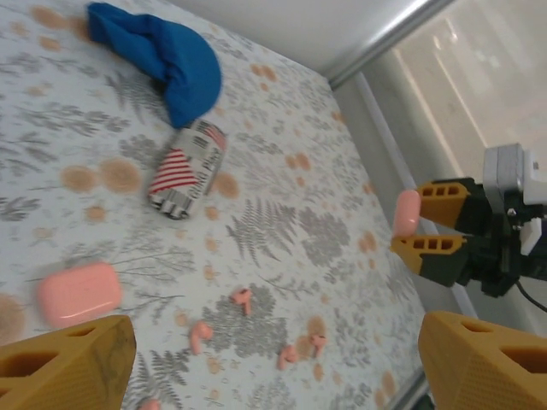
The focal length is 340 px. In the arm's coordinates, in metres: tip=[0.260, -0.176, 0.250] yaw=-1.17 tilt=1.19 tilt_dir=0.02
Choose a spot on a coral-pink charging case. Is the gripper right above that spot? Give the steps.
Coral-pink charging case: at (80, 294)
Where the gripper would land: (48, 392)
Error right in the image ≈ -0.005 m (measured in the arm's xy plane; from this camera angle, the point appears right of the landing spot)
Error up in the image ≈ 0.067 m
Image right, in the arm's axes = (cos(yaw), sin(yaw)) = (cos(-1.17), sin(-1.17)) = (0.390, -0.921)
Image up, in the arm's axes = (-sin(yaw), cos(yaw)) = (0.921, 0.390)
Move = error right × image right + error up × image up = -0.005 × (0.390, -0.921) + 0.067 × (0.921, 0.390) = (0.060, 0.031) m
Goal = tip + move = (0.260, -0.176) + (0.060, 0.031) = (0.320, -0.145) m
Length of the move = √(0.060² + 0.031²) = 0.068 m
Lined up (within 0.02 m)? 0.068 ≥ 0.02, so no
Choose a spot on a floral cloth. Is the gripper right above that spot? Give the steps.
Floral cloth: at (291, 228)
Where the gripper would land: (48, 392)
Error right in the image ≈ 0.264 m
Error up in the image ≈ 0.241 m
Image right, in the arm's axes = (cos(yaw), sin(yaw)) = (cos(-1.17), sin(-1.17)) = (0.390, -0.921)
Image up, in the arm's axes = (-sin(yaw), cos(yaw)) = (0.921, 0.390)
Move = error right × image right + error up × image up = 0.264 × (0.390, -0.921) + 0.241 × (0.921, 0.390) = (0.325, -0.149) m
Goal = tip + move = (0.260, -0.176) + (0.325, -0.149) = (0.585, -0.325) m
Length of the move = √(0.325² + (-0.149)²) = 0.358 m
Lined up (within 0.02 m)? 0.358 ≥ 0.02, so no
